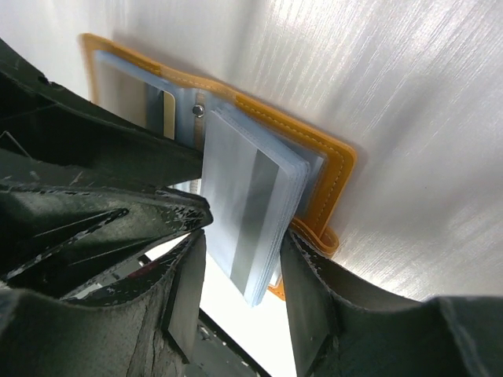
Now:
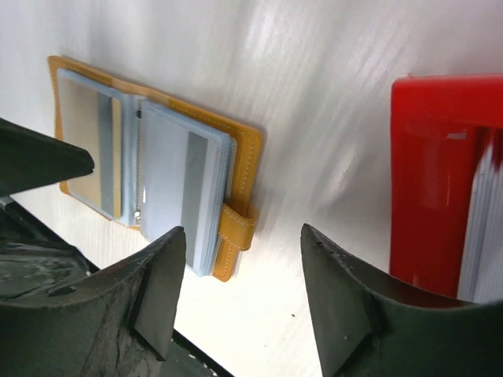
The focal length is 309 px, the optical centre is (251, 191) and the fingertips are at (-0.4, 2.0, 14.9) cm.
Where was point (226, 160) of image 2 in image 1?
[300, 189]
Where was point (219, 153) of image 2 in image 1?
[291, 185]
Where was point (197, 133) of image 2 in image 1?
[267, 155]
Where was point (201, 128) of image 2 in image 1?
[272, 149]
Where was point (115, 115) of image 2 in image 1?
[167, 112]
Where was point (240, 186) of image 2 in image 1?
[320, 208]
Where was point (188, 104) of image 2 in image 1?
[261, 105]
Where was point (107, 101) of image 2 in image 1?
[157, 95]
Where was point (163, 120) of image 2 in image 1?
[230, 127]
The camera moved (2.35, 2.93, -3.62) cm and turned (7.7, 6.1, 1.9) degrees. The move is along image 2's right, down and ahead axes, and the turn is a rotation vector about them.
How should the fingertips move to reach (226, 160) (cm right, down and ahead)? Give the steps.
Match in image 1: (300, 189)
Lens distortion: small
Without the rotation = (300, 189) rotated by (-7.7, -6.1, -1.9) degrees = (268, 229)
Disparity in y = 229 - 160 = 69 px
Pixels from centre = 229 - 191 = 38 px
Depth = (focal length · move down - pixels from centre · move ahead) / disparity = (309 · 2.93 - 38 · (-3.62)) / 69 = (905.37 - (-137.56)) / 69 = 1042.93 / 69 = 15.1 cm
Right of the camera = (x - centre x) · depth / focal length = (226 - 251) · 15.1 / 309 = -1.2 cm
Down from the camera = (y - centre y) · depth / focal length = (160 - 191) · 15.1 / 309 = -1.5 cm
Offset = (right, down, depth) - fingertips = (-1.2, -1.5, 15.1) - (-0.4, 2.0, 14.9) = (-0.8, -3.5, 0.2) cm
Between the fingers? no
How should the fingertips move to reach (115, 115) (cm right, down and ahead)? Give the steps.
Match in image 1: (167, 112)
Lens distortion: small
Without the rotation = (167, 112) rotated by (-7.7, -6.1, -1.9) degrees = (131, 156)
Disparity in y = 156 - 115 = 41 px
Pixels from centre = 156 - 191 = -35 px
Depth = (focal length · move down - pixels from centre · move ahead) / disparity = (309 · 2.93 - (-35) · (-3.62)) / 41 = (905.37 - 126.7) / 41 = 778.67 / 41 = 19.0 cm
Right of the camera = (x - centre x) · depth / focal length = (115 - 251) · 19.0 / 309 = -8.4 cm
Down from the camera = (y - centre y) · depth / focal length = (115 - 191) · 19.0 / 309 = -4.7 cm
Offset = (right, down, depth) - fingertips = (-8.4, -4.7, 19.0) - (-0.4, 2.0, 14.9) = (-8.0, -6.7, 4.1) cm
Between the fingers? no
